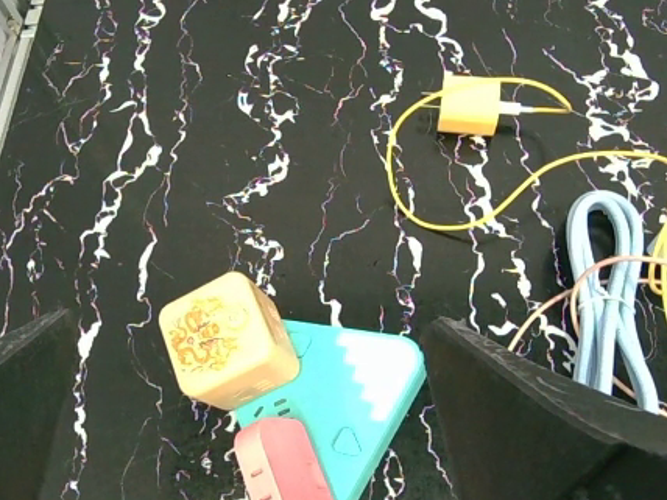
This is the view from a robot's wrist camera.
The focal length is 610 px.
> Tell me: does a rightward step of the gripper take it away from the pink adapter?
no
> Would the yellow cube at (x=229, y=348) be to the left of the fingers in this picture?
yes
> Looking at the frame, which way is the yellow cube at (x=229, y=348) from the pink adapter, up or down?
up
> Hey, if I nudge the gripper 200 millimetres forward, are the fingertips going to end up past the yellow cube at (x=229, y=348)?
yes
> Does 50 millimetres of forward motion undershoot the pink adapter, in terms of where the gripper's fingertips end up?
no
